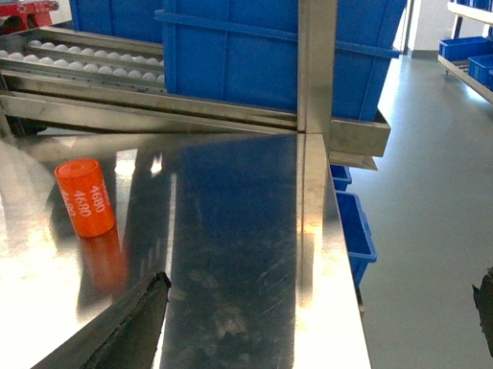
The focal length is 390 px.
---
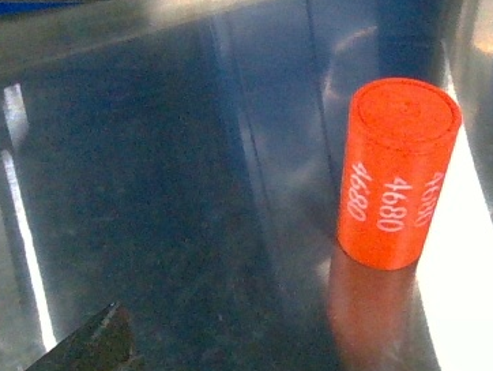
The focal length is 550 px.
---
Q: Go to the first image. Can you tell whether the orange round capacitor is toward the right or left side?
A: left
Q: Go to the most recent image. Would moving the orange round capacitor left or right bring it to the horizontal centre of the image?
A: left
